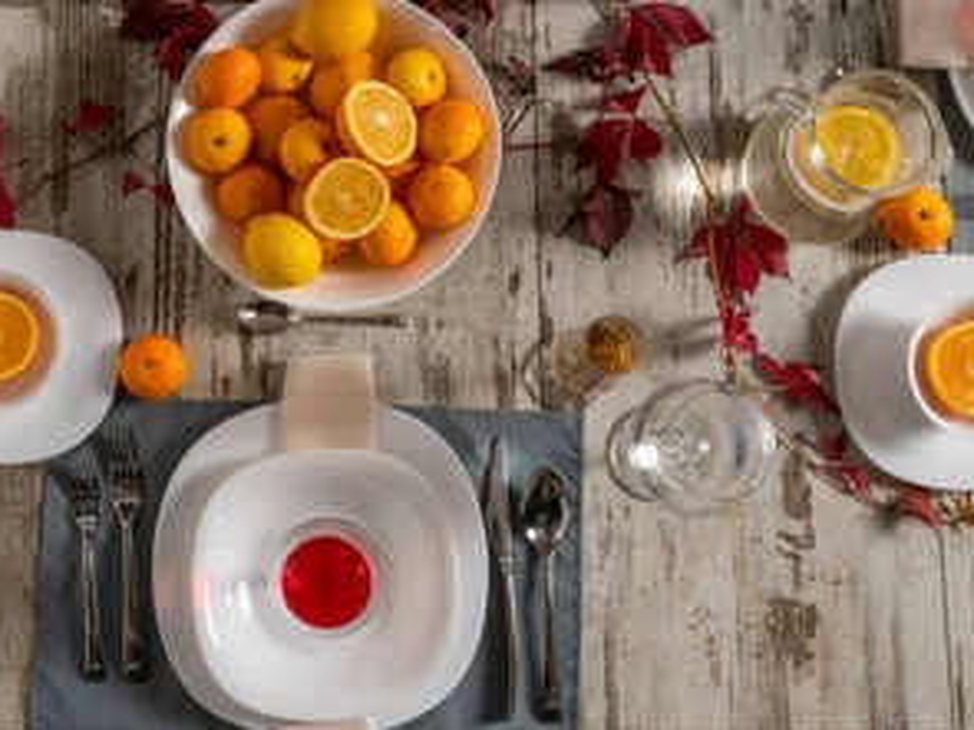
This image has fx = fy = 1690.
> How long is the silver knife at <503, 563>, measured along its longest visible side?
Around 0.2 m, longest side.
> how wide is the white shallow bowl at <348, 269>, more than 0.6 m? Yes or no?
No
> Depth estimate for the white shallow bowl at <348, 269>, please.
That's 1.3 m.
